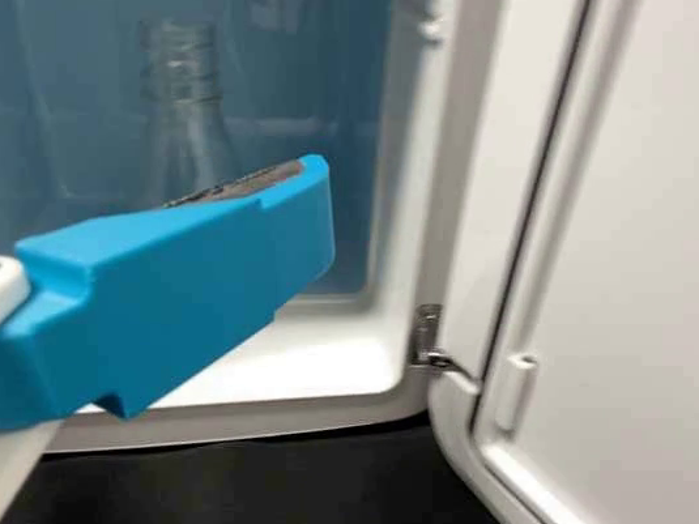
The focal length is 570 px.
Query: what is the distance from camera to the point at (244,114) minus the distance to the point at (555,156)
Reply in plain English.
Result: Estimated 239 mm.
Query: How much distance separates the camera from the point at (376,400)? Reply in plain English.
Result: It's 286 mm away.
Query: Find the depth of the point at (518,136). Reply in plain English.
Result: Its depth is about 196 mm.
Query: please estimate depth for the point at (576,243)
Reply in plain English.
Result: Approximately 190 mm.
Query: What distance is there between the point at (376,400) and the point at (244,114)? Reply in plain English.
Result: They're about 242 mm apart.
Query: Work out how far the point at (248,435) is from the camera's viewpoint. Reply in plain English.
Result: That's 287 mm.
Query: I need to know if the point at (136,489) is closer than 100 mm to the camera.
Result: No
